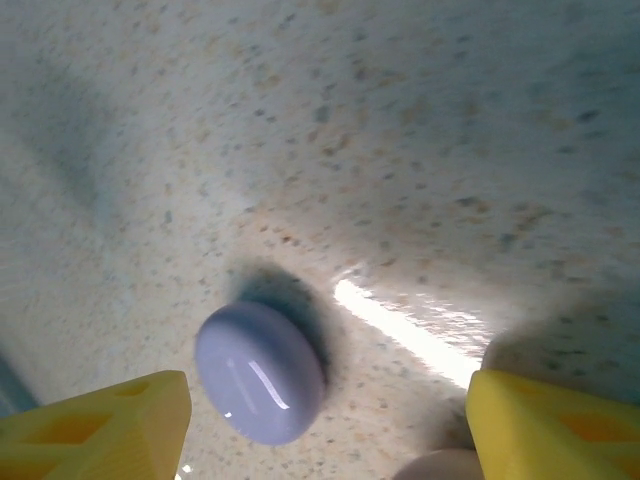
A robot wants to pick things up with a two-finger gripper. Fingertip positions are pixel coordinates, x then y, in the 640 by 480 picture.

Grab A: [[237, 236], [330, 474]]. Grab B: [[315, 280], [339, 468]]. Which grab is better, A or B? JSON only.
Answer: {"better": "A", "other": "slips"}

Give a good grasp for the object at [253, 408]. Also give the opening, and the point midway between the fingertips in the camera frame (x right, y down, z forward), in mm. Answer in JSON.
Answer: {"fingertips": [[214, 278], [331, 451]], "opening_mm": 71, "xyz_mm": [-17, 41, 135]}

